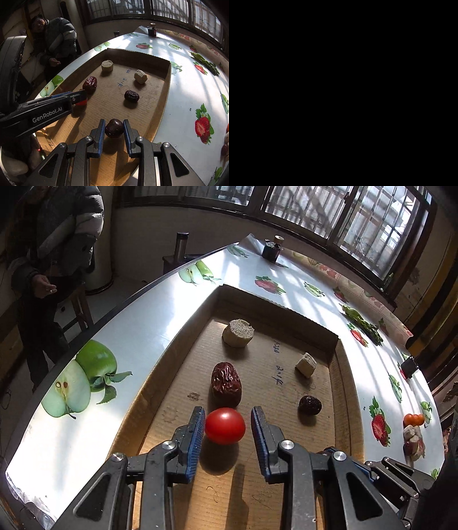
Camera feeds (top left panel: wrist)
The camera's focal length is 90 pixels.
**Jaw opening for the dark fruit at (114, 129) in mm? No need to be exact. Leave out the unit.**
23

**At what distance from the camera does the tabletop at (184, 89) appear in mm? No need to be exact. Leave out the unit.**
161

**How much distance lies between the dark fruit at (114, 129) and the tabletop at (184, 89), point to point in mm? No need to be exact. Leave out the unit.**
194

